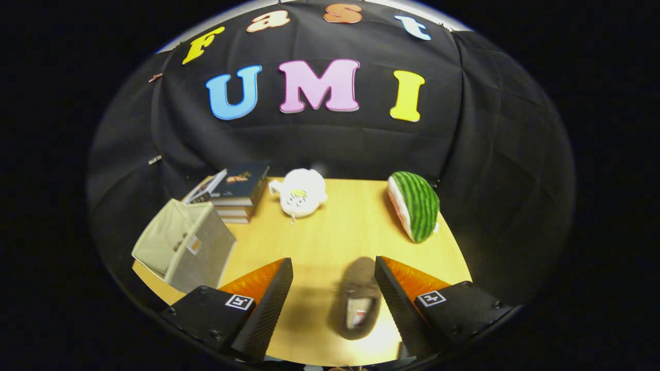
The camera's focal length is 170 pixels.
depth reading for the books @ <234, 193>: 0.45 m
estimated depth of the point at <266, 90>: 0.58 m
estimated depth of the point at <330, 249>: 0.42 m
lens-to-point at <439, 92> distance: 0.58 m
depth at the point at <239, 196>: 0.44 m
